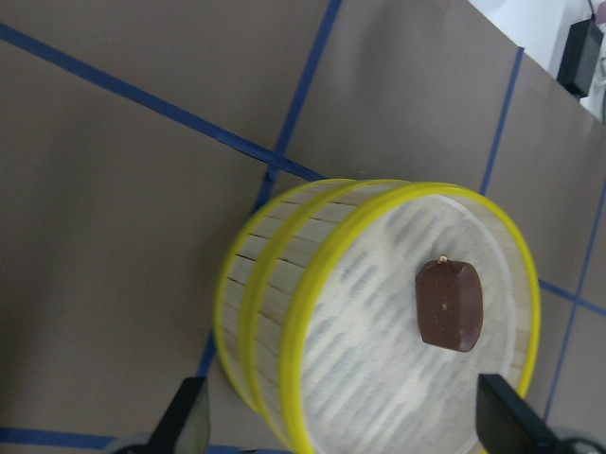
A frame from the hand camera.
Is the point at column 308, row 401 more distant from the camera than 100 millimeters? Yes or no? Yes.
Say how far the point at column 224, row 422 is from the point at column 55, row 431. 120 millimeters.
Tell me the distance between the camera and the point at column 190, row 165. 322 millimeters.
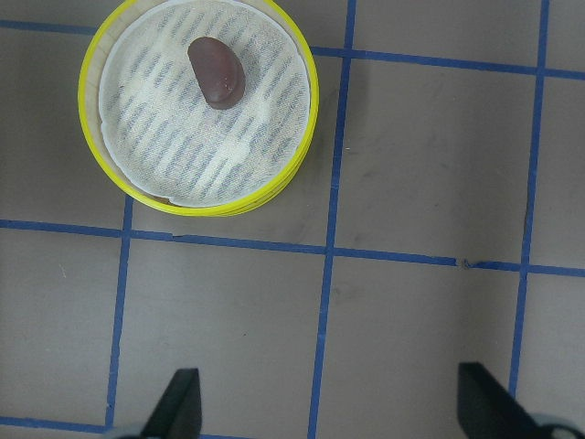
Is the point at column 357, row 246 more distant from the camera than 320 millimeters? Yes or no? Yes.
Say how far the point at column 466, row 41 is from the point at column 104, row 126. 419 millimeters.
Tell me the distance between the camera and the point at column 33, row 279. 502 millimeters.
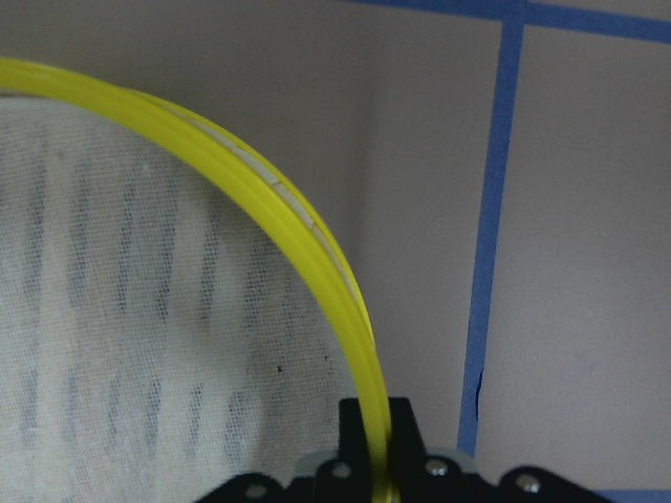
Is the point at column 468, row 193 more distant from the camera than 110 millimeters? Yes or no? Yes.
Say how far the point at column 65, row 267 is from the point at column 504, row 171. 188 millimeters.
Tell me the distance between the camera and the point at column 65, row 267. 178 millimeters.
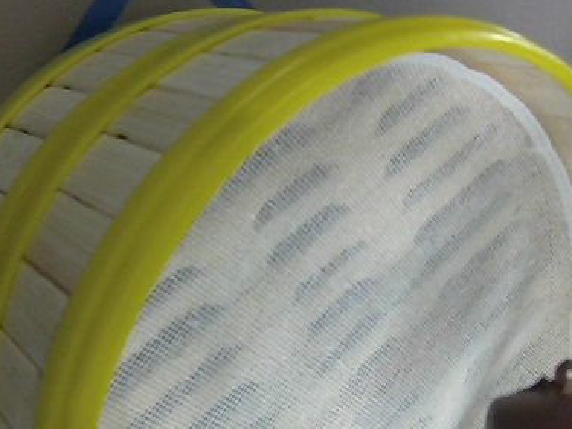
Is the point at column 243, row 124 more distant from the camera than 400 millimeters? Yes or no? No.
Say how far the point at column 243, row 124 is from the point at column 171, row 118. 22 millimeters.
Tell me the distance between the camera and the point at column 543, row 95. 220 millimeters.
